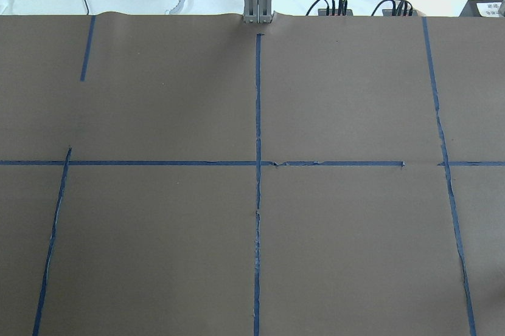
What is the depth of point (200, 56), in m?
0.993
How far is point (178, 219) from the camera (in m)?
0.856
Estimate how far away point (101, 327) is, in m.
0.773
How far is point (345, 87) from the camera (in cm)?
96.9
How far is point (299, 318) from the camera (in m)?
0.787
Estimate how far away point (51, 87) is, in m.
0.962
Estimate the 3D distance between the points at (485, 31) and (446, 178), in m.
0.417
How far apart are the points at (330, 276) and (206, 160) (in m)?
0.351
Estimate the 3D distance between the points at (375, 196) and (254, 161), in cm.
26.1
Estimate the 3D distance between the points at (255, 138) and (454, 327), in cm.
54.1
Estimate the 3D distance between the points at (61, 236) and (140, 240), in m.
0.157
